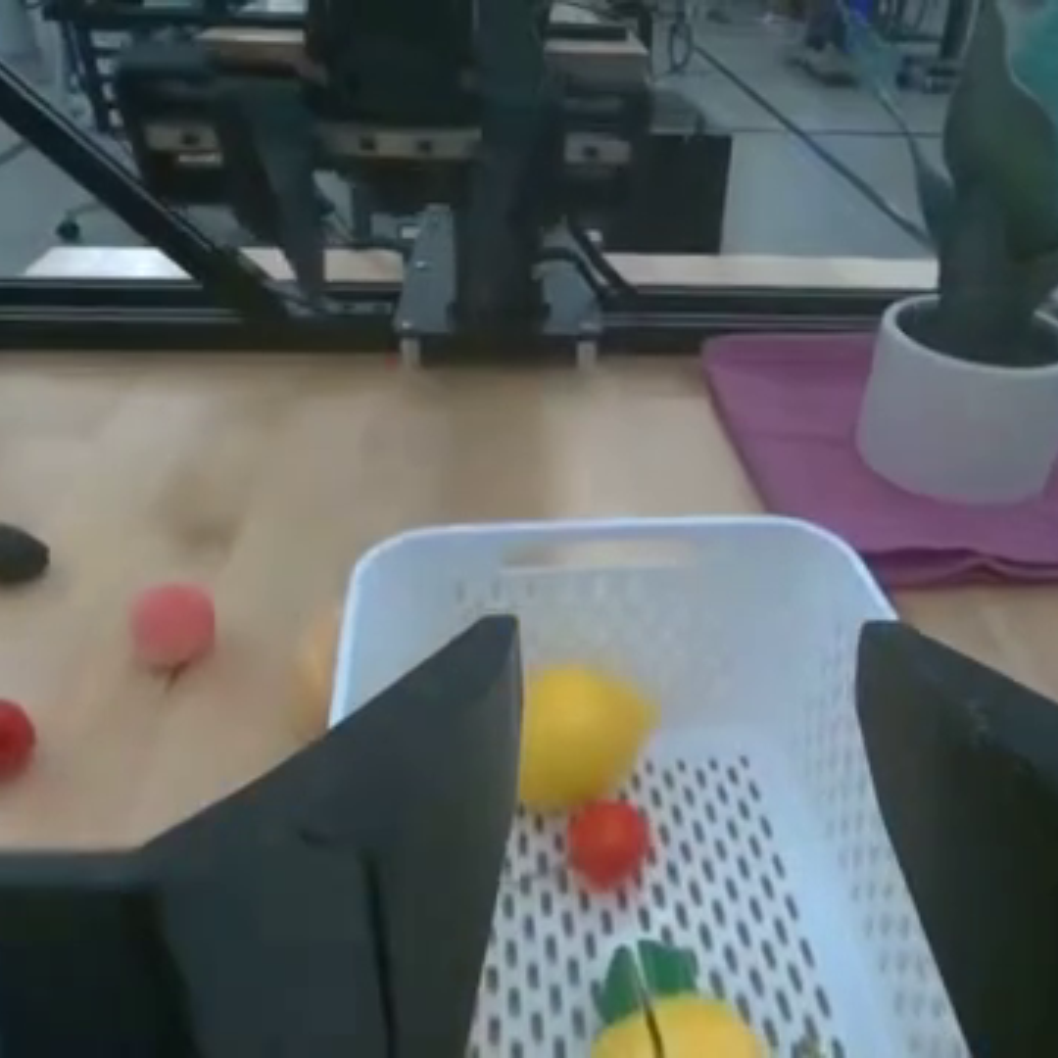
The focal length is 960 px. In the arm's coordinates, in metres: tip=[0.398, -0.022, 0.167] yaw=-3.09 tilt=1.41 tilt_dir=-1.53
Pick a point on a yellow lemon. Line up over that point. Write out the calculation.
Yellow lemon: at (577, 730)
Spot straight below the gripper: below the image
Offset right in the image ≈ -0.009 m
Offset up in the image ≈ 0.136 m
Image right, in the arm's axes = (cos(yaw), sin(yaw)) = (cos(-3.09), sin(-3.09)) = (-0.999, -0.052)
Image up, in the arm's axes = (-sin(yaw), cos(yaw)) = (0.052, -0.999)
Move = offset right × image right + offset up × image up = -0.009 × (-0.999, -0.052) + 0.136 × (0.052, -0.999) = (0.016, -0.135) m
New position = tip + move = (0.398, -0.022) + (0.016, -0.135) = (0.414, -0.157) m
Distance to move = √(0.016² + (-0.135)²) = 0.136 m
Lined up already (within 0.02 m)? 0.136 ≥ 0.02, so no
